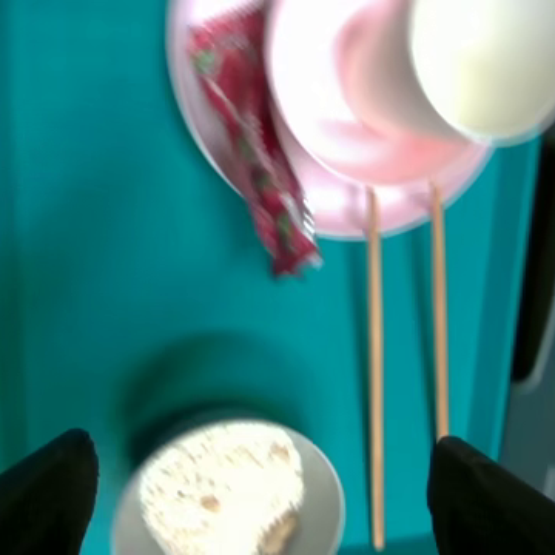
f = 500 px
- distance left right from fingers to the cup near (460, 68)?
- right by 75 millimetres
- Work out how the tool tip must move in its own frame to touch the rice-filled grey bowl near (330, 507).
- right by 37 millimetres / down by 163 millimetres / forward by 122 millimetres
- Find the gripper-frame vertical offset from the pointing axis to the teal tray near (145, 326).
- down by 71 millimetres
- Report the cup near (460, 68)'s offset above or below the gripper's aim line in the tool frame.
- up by 61 millimetres
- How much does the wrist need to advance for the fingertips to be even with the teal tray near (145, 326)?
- 164 millimetres
